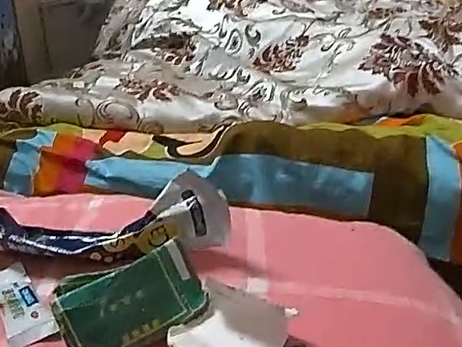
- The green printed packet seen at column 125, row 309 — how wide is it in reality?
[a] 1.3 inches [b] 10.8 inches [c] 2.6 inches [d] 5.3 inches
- a
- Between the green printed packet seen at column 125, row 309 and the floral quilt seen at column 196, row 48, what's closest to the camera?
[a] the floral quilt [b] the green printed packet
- b
